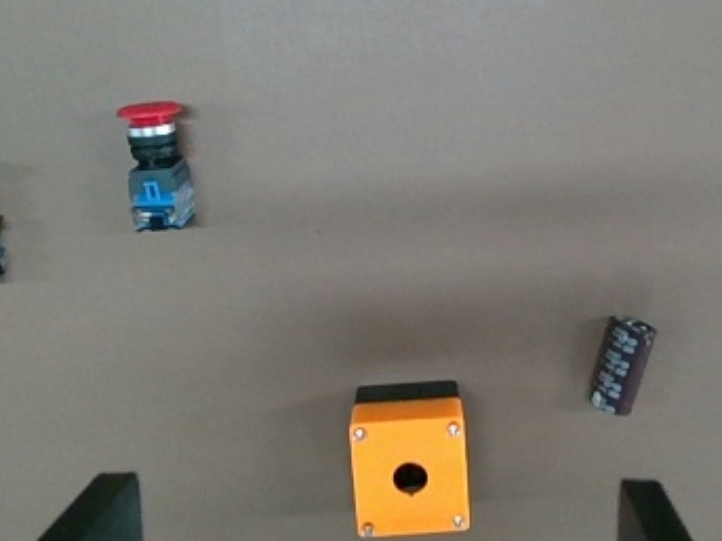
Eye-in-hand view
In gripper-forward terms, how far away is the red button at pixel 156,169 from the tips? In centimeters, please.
About 34.5cm along the axis.
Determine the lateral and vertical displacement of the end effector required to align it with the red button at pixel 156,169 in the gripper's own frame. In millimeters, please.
It's 161mm left and 41mm up in the gripper's frame.
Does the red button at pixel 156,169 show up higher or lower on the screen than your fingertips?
In the image, the red button at pixel 156,169 appears higher than the fingertips.
